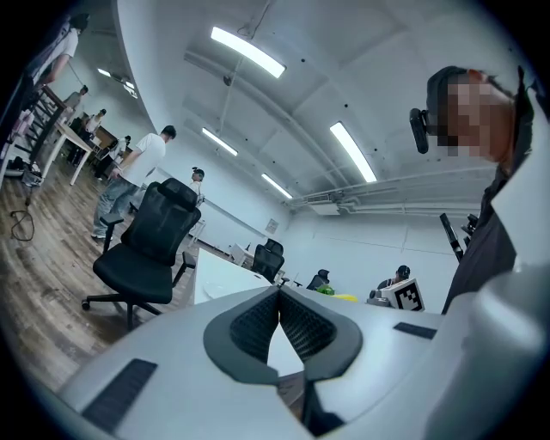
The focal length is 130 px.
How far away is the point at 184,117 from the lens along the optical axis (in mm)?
3189

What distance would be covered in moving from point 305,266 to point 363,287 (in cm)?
177.1

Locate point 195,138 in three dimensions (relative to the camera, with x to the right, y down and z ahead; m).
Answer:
(-3.072, -3.110, 3.936)

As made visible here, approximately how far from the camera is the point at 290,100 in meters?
2.069

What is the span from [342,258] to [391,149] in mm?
2676

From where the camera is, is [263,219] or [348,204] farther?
[263,219]

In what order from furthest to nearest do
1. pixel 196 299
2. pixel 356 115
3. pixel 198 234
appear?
pixel 198 234 > pixel 356 115 > pixel 196 299

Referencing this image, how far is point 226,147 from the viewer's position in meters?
3.227

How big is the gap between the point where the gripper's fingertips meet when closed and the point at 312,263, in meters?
3.834

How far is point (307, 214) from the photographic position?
5.043 meters

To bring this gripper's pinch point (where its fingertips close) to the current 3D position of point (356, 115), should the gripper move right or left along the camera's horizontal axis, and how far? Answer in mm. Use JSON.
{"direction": "right", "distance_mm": 1435}

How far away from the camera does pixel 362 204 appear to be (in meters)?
3.096

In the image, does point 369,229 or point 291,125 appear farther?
point 369,229

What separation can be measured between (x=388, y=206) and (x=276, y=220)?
13.154 ft

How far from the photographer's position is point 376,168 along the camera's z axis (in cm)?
247.1

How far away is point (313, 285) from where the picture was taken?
9.059 feet

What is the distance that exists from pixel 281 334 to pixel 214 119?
484.3 cm

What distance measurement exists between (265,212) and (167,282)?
4636 millimetres

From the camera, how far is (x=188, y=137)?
150.11 inches

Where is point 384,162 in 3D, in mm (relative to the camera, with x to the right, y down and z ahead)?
(2339, -1284, 2233)

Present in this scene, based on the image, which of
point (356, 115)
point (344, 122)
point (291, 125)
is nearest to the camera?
point (356, 115)

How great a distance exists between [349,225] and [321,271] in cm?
151.8

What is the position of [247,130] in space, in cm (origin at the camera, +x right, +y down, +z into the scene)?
(-86.0, -259.3, 320.5)

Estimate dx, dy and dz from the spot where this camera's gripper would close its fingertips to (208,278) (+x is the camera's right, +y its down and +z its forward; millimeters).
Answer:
(-314, 202, 402)

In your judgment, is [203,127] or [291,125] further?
[203,127]

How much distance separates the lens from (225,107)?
7.787 feet

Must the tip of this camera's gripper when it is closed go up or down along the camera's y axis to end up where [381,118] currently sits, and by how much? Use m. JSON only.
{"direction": "up", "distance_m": 1.871}
